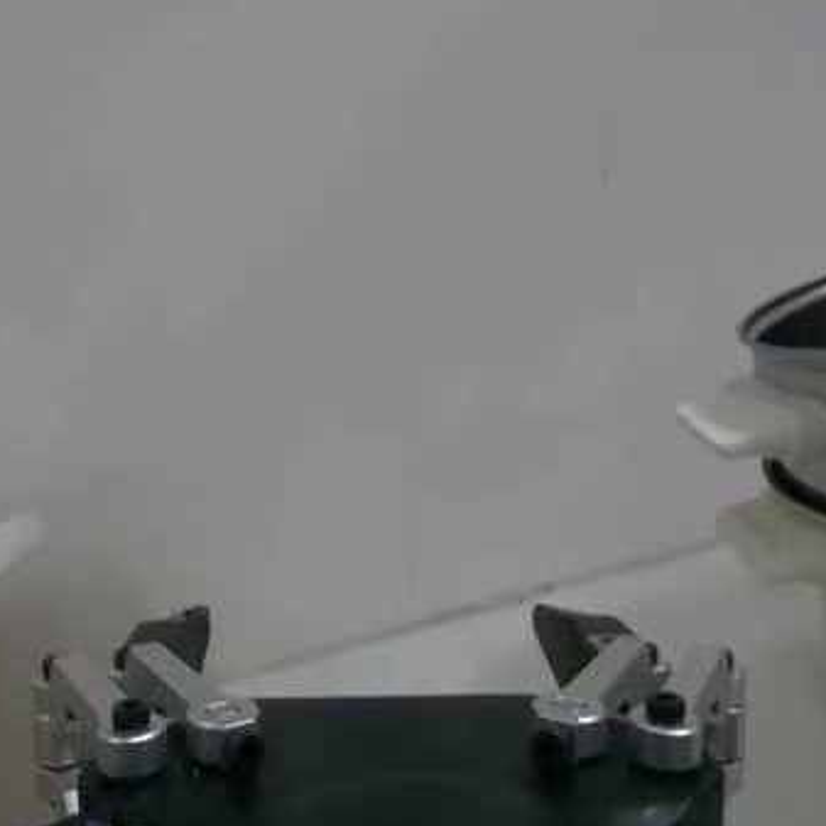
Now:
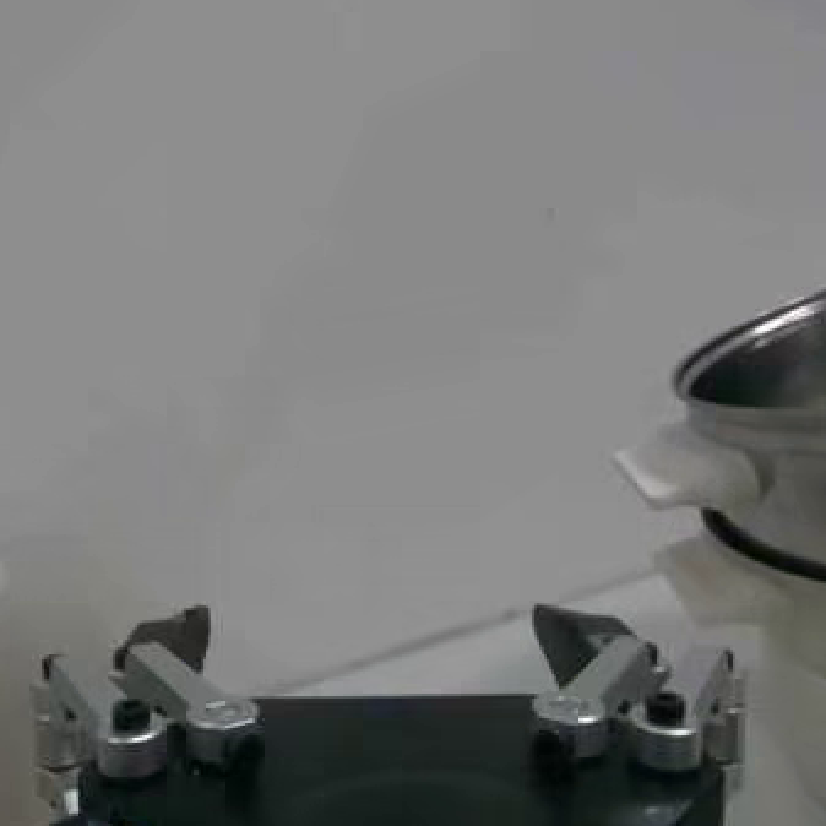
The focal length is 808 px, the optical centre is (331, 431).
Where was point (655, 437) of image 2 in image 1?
[722, 391]
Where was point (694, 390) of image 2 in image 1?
[764, 338]
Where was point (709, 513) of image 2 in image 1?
[774, 471]
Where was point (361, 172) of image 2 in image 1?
[410, 125]
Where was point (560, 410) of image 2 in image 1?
[607, 376]
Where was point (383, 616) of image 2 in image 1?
[418, 582]
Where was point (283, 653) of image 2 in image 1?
[314, 616]
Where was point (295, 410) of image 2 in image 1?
[335, 369]
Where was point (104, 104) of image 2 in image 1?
[150, 50]
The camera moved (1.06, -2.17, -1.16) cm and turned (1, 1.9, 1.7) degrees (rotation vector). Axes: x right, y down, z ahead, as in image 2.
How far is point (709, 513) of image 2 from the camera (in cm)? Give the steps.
Same point in image 1: (774, 471)
Lens distortion: small
Corrected for the turn = (774, 471) rotated by (-1, -1.9, -1.7) degrees = (741, 472)
Disparity in y = 472 − 513 = -41 px
Pixels from centre = 472 − 431 = 41 px
Depth = (focal length × move down − pixels from centre × move ahead) ÷ disparity = (808 × (-2.17) − 41 × (-1.16)) ÷ (-41) = (-1753.36 − (-47.56)) ÷ (-41) = -1705.8 ÷ (-41) = 41.6 cm
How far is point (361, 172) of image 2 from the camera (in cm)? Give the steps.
Same point in image 1: (410, 125)
Lens distortion: small
Corrected for the turn = (410, 125) rotated by (-1, -1.9, -1.7) degrees = (374, 140)
Disparity in y = 140 − 172 = -32 px
Pixels from centre = 140 − 431 = -291 px
Depth = (focal length × move down − pixels from centre × move ahead) ÷ disparity = (808 × (-2.17) − (-291) × (-1.16)) ÷ (-32) = (-1753.36 − 337.56) ÷ (-32) = -2090.92 ÷ (-32) = 65.3 cm
